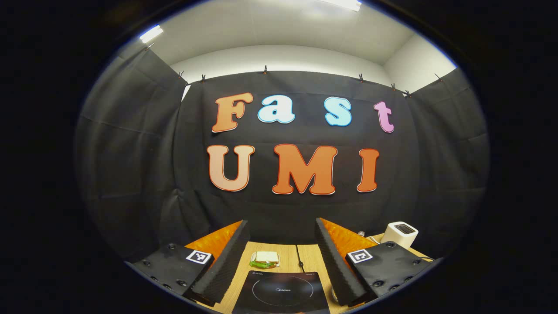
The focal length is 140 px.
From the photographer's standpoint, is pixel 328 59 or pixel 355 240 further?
pixel 328 59

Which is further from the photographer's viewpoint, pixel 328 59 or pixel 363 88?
pixel 328 59

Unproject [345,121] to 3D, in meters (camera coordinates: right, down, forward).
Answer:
(0.401, -0.250, 0.745)

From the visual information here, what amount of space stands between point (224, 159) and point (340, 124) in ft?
2.351

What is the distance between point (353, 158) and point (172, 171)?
1.092 meters

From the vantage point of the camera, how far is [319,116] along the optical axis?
0.759m

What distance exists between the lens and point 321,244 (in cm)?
10.2

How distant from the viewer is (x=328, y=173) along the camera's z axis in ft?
2.283

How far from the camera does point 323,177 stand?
0.695 meters

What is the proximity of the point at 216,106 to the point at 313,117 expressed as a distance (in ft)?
2.123

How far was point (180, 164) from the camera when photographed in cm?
72.4

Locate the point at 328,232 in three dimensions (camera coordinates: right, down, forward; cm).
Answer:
(4.6, 7.8, 10.6)

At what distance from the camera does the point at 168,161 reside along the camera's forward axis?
0.662 metres

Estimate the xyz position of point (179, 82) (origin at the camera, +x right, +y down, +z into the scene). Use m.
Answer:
(-0.825, -0.720, 0.773)

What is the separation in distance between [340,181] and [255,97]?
2.543 ft

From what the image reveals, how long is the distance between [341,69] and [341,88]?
508mm

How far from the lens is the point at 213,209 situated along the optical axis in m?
0.731

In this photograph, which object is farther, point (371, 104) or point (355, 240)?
point (371, 104)

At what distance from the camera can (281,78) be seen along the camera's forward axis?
0.843 meters

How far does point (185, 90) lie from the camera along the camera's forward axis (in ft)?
2.799

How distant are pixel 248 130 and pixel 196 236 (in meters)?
0.853

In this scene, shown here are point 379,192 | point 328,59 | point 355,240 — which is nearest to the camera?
point 355,240

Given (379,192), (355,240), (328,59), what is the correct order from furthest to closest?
(328,59), (379,192), (355,240)
